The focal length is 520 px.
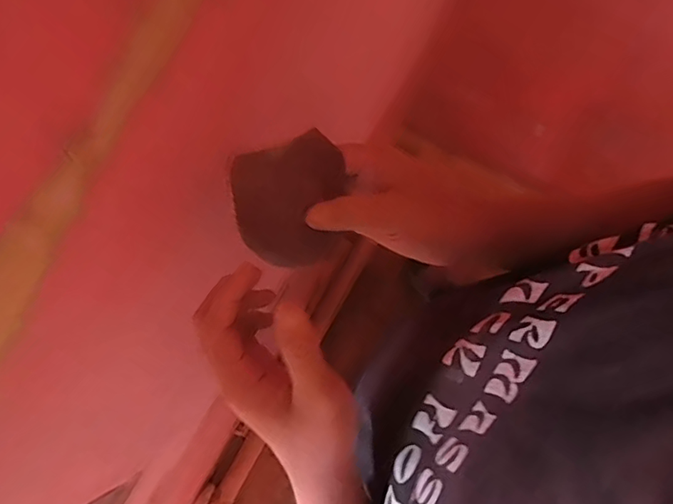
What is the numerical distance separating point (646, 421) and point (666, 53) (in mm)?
1020

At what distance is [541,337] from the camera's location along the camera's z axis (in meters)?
0.292

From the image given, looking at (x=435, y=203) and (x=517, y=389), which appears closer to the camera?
(x=517, y=389)

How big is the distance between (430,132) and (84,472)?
4.313ft

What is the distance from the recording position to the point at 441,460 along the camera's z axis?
28.8 cm

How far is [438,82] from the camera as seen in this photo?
1.354 m

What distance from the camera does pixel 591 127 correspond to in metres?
1.255

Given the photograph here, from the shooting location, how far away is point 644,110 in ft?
3.750

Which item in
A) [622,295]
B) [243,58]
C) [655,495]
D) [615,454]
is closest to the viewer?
[655,495]

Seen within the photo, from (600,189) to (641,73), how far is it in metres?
0.402

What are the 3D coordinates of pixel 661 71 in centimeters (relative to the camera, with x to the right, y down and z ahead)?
(62.6, -34.8, 102.6)

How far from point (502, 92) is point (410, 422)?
1.125 m

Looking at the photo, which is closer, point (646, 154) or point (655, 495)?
point (655, 495)

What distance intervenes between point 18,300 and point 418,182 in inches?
9.72

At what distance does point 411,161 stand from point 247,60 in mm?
1195

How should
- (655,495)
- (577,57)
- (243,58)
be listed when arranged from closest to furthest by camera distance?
1. (655,495)
2. (577,57)
3. (243,58)

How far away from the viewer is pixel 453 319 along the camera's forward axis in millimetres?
404

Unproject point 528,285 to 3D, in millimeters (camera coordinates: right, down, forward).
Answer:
(127, 22, 349)

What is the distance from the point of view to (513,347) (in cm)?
30.7

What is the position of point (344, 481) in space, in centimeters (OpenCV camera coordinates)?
(0.5, 14.5, 32.7)

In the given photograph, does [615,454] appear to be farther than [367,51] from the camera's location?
No

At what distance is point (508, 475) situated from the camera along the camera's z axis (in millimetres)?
235

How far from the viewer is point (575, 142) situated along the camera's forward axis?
4.331ft
